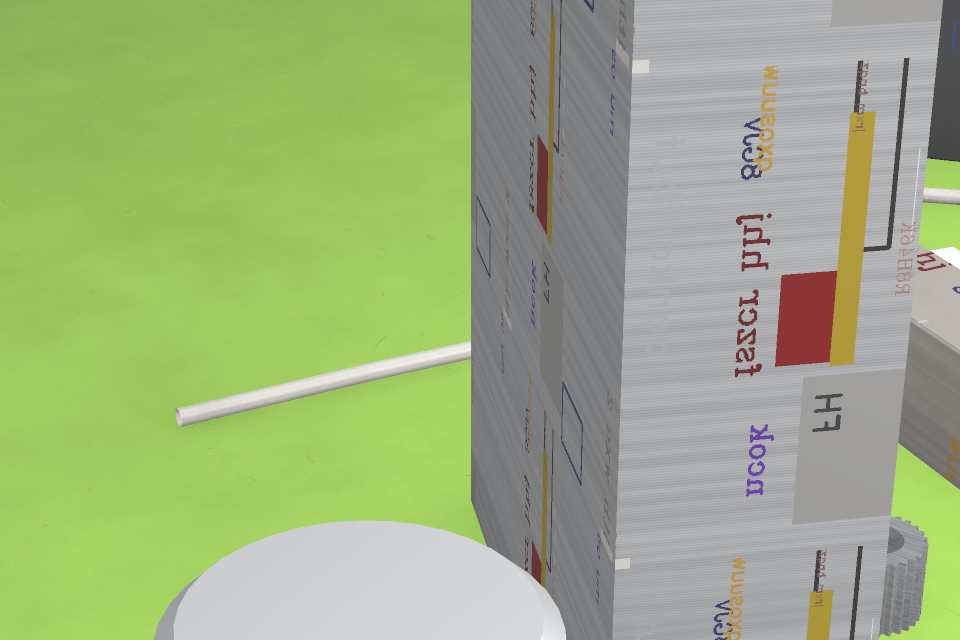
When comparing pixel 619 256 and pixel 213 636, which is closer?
pixel 213 636

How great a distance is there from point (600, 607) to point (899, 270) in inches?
3.87

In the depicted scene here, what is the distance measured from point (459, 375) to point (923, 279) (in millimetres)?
152

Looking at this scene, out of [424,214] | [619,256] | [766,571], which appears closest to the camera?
[619,256]

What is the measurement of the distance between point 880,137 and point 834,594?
10.4 cm

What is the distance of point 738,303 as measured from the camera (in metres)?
0.42

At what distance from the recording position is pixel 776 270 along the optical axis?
41.8cm

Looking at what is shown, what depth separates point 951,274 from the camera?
0.67m

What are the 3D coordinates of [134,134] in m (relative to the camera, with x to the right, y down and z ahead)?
(-0.144, -0.077, 0.892)

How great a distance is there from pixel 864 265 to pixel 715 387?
3.8 centimetres

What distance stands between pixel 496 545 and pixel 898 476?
0.437 ft

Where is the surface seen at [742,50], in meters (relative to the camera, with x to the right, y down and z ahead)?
(0.049, -0.050, 0.396)

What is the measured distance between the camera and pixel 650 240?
0.41 meters

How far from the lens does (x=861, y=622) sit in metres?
0.46

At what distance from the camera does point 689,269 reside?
415 mm

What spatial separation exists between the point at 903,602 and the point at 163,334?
28.1cm

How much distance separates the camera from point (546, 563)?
51.8 centimetres

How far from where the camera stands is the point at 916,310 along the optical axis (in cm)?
64.6

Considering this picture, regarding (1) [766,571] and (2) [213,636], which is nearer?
(2) [213,636]

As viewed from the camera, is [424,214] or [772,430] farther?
[424,214]

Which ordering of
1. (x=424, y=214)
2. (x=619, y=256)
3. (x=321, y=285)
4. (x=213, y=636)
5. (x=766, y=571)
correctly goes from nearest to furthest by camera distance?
(x=213, y=636)
(x=619, y=256)
(x=766, y=571)
(x=321, y=285)
(x=424, y=214)

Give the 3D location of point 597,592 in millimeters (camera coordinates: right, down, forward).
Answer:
(25, 59, 462)

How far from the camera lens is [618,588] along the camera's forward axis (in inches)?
17.52
